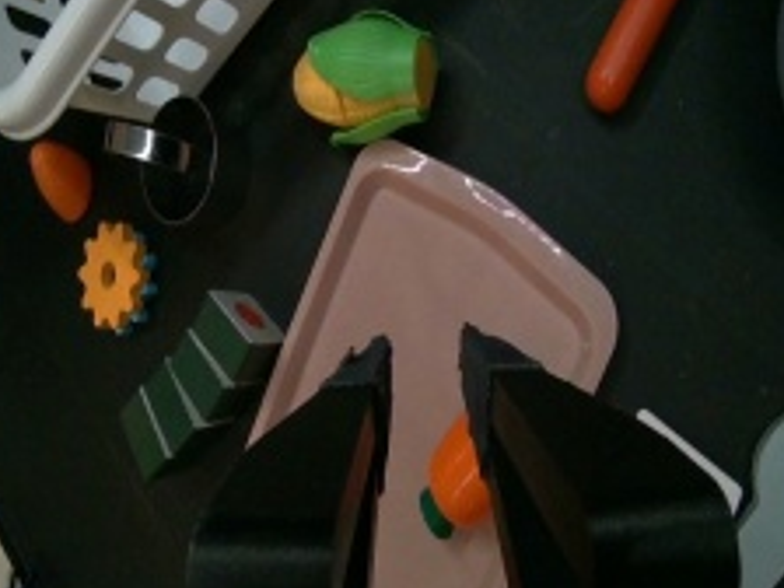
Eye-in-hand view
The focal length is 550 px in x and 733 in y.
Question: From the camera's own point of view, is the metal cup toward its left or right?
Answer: left

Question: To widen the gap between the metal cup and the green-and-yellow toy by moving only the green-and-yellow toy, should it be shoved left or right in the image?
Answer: right

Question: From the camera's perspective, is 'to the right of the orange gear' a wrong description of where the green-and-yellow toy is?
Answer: no

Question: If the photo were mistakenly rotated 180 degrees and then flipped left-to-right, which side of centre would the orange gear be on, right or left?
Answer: left

